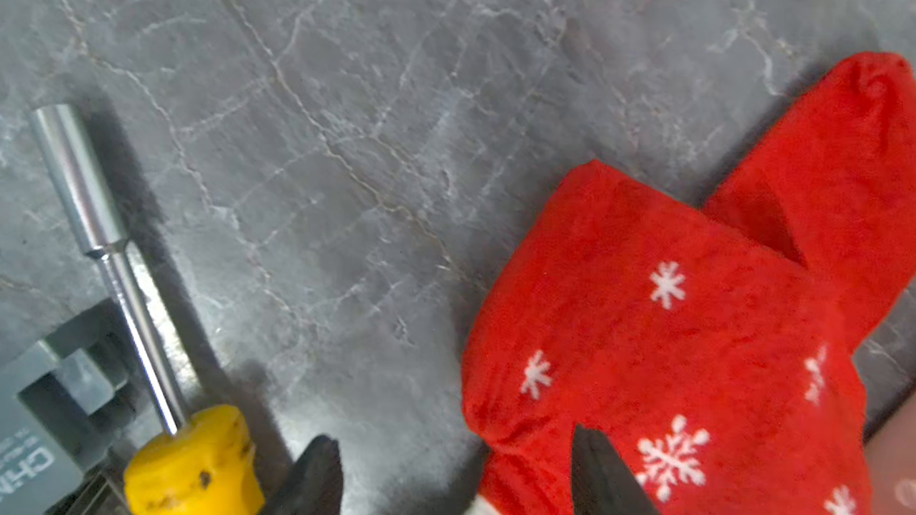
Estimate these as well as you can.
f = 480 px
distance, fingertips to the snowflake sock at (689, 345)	2.8 in.
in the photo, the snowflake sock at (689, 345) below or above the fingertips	Above.
